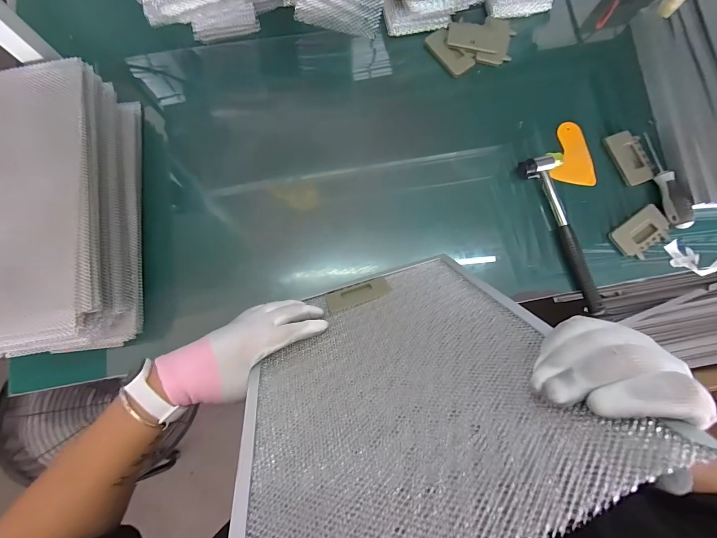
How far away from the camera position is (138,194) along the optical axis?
47.1 centimetres

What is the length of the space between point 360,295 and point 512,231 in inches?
28.03

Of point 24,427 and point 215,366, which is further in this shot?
point 24,427

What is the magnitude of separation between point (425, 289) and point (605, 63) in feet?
1.92

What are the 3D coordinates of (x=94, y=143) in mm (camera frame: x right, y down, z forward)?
(-334, -158, 406)

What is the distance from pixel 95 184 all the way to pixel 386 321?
396 mm

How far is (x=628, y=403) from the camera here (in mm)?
181

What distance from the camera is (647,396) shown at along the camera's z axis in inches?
6.91

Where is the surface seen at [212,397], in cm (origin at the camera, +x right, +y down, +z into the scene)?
(-14.6, 12.8, 32.1)

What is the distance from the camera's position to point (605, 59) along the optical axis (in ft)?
1.95

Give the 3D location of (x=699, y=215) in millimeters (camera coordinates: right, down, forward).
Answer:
(489, -76, 460)

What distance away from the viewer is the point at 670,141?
19.52 inches

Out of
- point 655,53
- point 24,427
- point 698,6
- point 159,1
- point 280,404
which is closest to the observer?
point 280,404

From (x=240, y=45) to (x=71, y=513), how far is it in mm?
668

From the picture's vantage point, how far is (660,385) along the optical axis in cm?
17.5

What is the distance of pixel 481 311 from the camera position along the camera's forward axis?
1.084ft

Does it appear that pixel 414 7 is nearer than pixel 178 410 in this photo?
No

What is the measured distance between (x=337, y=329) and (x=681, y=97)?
1.978ft

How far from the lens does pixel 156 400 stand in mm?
303

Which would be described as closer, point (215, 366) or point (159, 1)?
point (215, 366)

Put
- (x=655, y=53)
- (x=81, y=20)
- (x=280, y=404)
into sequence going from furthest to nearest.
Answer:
(x=81, y=20) > (x=655, y=53) > (x=280, y=404)

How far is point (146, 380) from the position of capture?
30.4cm

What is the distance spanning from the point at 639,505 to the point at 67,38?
3.732 feet
